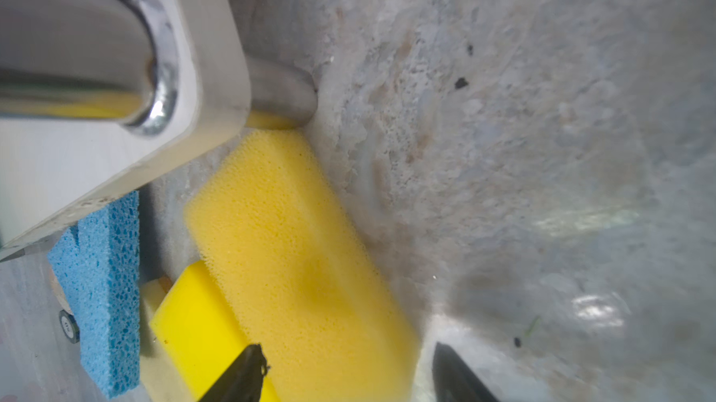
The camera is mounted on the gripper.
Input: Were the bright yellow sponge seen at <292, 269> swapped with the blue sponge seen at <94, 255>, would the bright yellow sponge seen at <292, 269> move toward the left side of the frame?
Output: yes
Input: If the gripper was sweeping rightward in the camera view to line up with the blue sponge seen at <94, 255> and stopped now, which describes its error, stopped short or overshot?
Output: overshot
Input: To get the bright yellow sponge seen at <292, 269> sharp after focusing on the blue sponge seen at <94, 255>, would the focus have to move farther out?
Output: no
